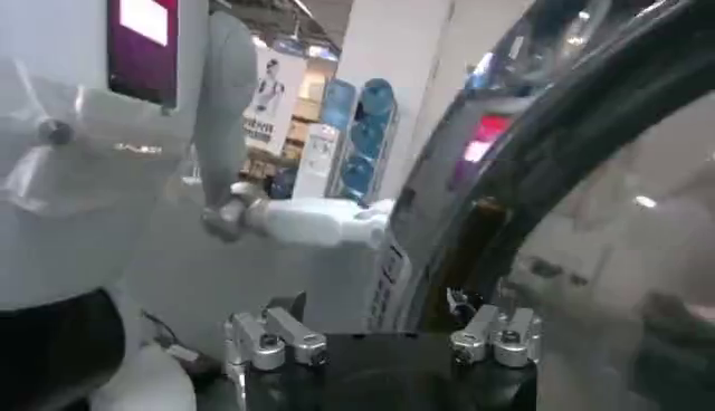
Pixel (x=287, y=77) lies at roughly 5.4 feet from the camera.
